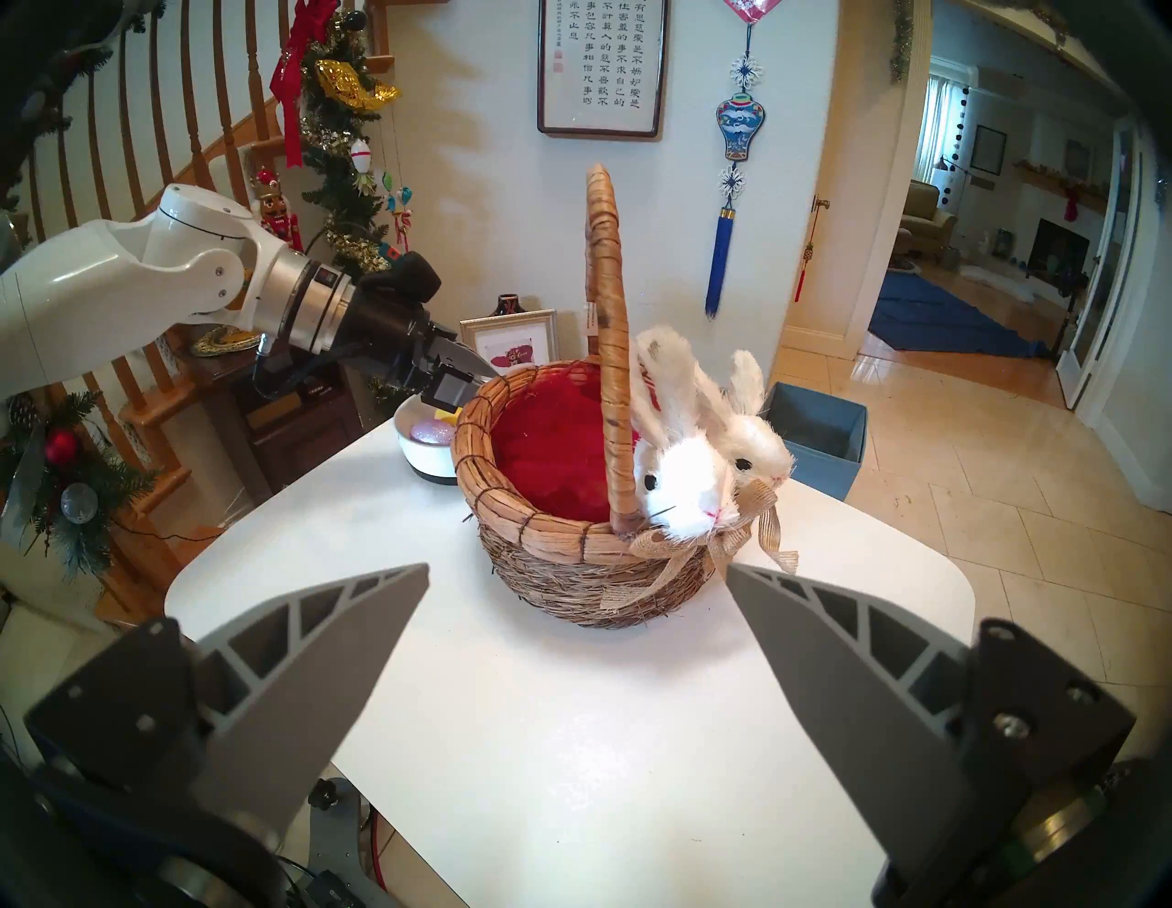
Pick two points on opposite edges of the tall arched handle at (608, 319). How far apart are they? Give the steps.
Actual size ~ 21.0 cm
Edges: (594, 165), (629, 534)
Size in the image = sqrt((629 - 594)**2 + (534 - 165)**2) = 371 px
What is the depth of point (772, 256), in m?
1.30
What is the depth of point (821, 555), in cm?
38.5
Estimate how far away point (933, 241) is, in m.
4.30
